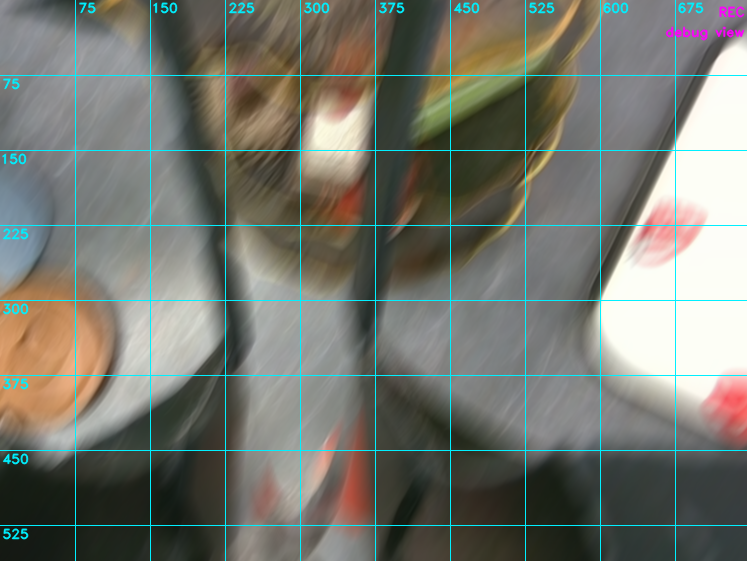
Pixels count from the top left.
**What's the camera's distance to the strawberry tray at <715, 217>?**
About 13.5 in.

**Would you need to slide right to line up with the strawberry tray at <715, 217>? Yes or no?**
Yes.

